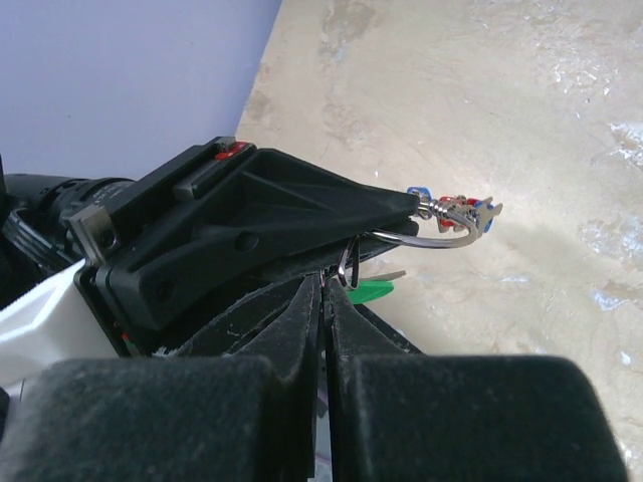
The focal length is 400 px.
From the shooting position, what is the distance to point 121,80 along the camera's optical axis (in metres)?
0.524

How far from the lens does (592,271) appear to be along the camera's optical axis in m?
0.329

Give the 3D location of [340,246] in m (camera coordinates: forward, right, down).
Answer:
(0.169, 0.005, 0.000)

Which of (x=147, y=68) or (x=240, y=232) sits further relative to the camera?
(x=147, y=68)

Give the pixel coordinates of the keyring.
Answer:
(442, 237)

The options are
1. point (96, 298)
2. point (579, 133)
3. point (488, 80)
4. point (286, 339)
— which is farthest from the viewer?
point (488, 80)

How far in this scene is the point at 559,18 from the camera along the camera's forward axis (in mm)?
351

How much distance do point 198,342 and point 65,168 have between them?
0.521 m

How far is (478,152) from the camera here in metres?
0.394

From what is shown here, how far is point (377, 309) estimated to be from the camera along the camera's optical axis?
46.4 centimetres

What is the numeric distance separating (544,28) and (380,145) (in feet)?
0.633

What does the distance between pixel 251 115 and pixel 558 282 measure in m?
0.490

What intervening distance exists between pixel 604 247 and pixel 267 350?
1.128 feet

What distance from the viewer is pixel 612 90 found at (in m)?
0.324

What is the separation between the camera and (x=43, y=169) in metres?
0.520

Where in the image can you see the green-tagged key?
[378, 291]

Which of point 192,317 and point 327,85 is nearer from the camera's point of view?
point 192,317

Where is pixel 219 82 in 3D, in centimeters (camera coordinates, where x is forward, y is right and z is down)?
(61.2, -16.9, -25.5)

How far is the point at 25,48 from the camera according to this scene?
447 millimetres
